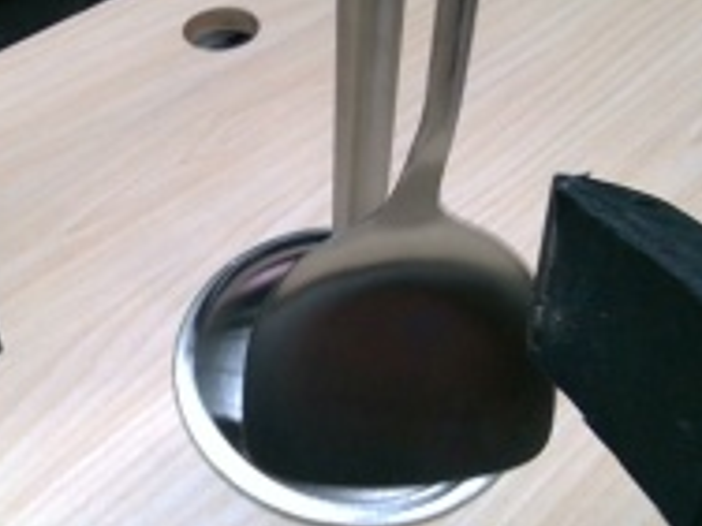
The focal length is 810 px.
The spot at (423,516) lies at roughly 31 cm from the camera.
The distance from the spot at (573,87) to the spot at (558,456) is 23 cm.
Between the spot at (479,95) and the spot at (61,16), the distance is 129 cm.
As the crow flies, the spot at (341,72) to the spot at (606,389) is 16 cm.
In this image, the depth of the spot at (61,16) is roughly 152 cm.
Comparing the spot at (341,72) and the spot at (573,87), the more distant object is the spot at (573,87).
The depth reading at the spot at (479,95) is 47 cm.
